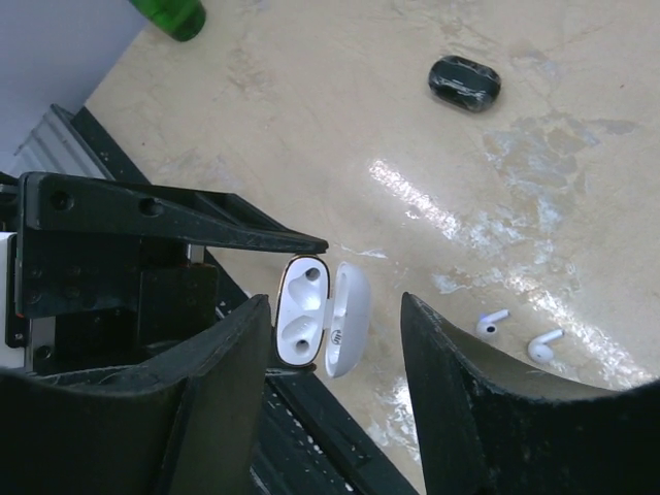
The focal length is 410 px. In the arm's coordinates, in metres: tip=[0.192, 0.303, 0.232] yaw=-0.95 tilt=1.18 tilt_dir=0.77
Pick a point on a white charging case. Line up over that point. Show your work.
White charging case: at (307, 311)
Going straight down, the gripper lands at: (358, 312)
Gap right in the image ≈ -0.025 m
Gap up in the image ≈ 0.002 m
Image right, in the arm's axes = (cos(yaw), sin(yaw)) = (cos(-0.95), sin(-0.95)) = (0.582, -0.813)
Image up, in the arm's axes = (-sin(yaw), cos(yaw)) = (0.813, 0.582)
Move = gap right × image right + gap up × image up = -0.025 × (0.582, -0.813) + 0.002 × (0.813, 0.582) = (-0.013, 0.021) m
Goal = tip + move = (0.192, 0.303) + (-0.013, 0.021) = (0.179, 0.324) m
Distance to move = √((-0.013)² + 0.021²) = 0.025 m
Lined up already (within 0.02 m)? 0.025 ≥ 0.02, so no
